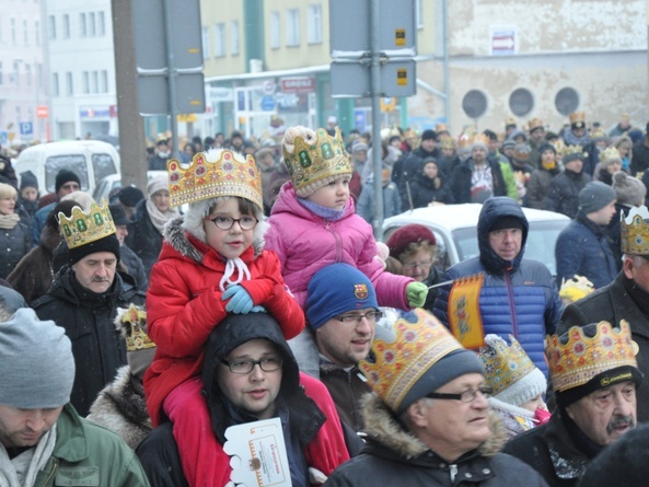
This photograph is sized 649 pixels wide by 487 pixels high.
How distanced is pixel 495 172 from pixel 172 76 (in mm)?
8641

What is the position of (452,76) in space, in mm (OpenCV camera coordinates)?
(4760, -6225, 48772)

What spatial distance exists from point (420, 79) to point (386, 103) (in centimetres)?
1291

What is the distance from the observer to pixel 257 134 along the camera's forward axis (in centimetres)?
5325

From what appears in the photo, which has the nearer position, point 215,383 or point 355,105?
point 215,383

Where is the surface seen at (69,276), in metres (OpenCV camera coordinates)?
(-1.37, 0.18, 7.02)

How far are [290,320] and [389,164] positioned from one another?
17500 mm

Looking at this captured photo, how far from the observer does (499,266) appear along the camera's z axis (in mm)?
7105

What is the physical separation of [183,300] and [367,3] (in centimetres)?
536

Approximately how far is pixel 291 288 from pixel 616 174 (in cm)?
732

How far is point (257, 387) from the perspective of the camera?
448cm

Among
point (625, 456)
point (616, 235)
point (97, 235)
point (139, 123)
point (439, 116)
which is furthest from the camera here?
point (439, 116)

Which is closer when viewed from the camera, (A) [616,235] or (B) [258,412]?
(B) [258,412]

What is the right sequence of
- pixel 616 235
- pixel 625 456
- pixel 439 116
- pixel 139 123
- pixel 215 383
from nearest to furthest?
pixel 625 456
pixel 215 383
pixel 616 235
pixel 139 123
pixel 439 116

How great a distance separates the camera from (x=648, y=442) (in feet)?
6.78

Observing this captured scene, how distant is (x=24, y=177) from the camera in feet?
54.1

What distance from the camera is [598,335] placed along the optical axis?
471cm

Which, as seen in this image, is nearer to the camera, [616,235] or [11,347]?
[11,347]

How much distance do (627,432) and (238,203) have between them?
2.86 m

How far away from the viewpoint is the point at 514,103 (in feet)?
161

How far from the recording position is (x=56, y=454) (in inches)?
154

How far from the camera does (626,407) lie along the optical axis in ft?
15.0

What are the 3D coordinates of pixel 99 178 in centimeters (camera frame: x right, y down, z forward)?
(-374, -107, 2176)
